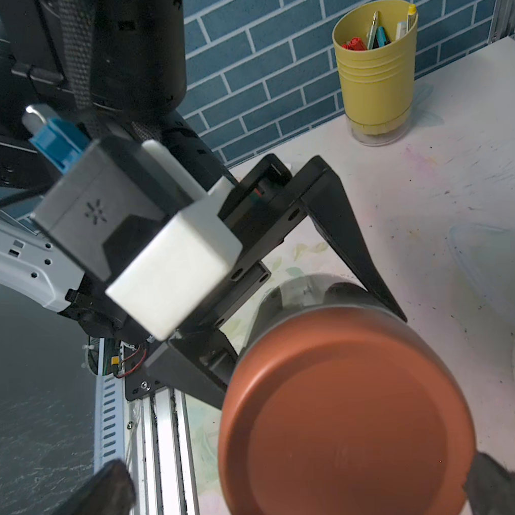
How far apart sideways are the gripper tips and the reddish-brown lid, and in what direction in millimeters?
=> Right by 17mm
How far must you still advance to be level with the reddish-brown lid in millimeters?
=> 8mm
